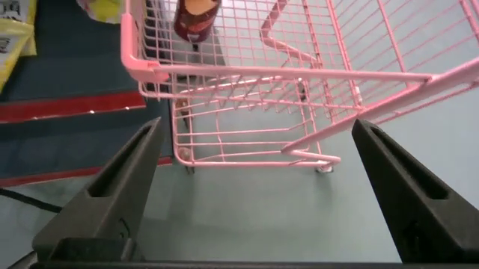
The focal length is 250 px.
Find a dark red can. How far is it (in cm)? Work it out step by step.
Location: (197, 31)
Edge pixels: (174, 21), (213, 21)
Apparent size = 213 - 174 = 39 px
Real size ~ 6.5 cm
Distance = focal length * real size / apparent size = 250 * 6.5 / 39 = 41.7 cm
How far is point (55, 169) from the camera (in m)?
0.810
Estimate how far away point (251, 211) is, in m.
0.984
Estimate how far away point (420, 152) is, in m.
1.216
